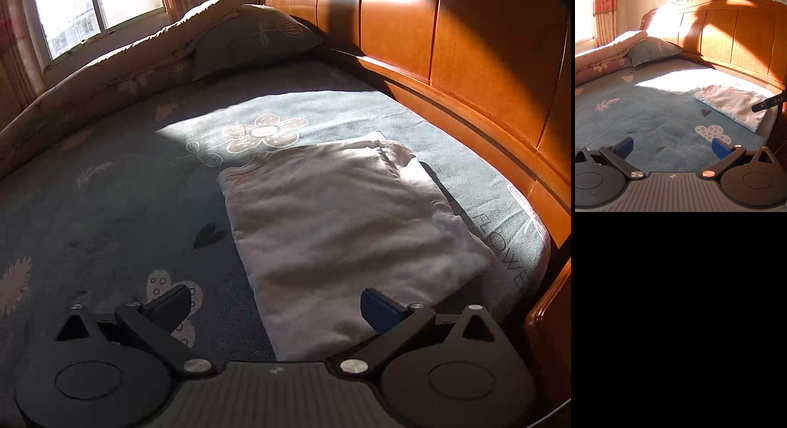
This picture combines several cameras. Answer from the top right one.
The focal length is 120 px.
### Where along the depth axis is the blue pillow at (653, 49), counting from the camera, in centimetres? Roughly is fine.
85 centimetres

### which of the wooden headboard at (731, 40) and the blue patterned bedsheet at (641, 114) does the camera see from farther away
the wooden headboard

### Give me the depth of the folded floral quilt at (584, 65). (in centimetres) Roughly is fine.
64 centimetres

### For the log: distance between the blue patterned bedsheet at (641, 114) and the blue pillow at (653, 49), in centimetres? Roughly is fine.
65 centimetres

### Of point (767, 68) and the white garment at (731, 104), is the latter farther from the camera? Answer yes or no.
no

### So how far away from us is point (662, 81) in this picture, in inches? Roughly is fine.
24 inches

